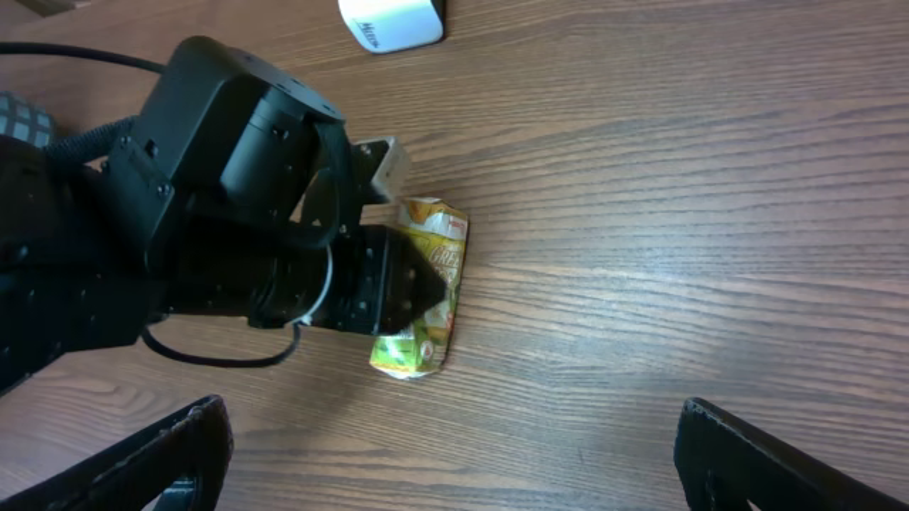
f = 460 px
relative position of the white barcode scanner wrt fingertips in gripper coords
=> Left: 5.7 cm, up: 8.6 cm and forward: 40.5 cm
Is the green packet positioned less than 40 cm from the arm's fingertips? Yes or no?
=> Yes
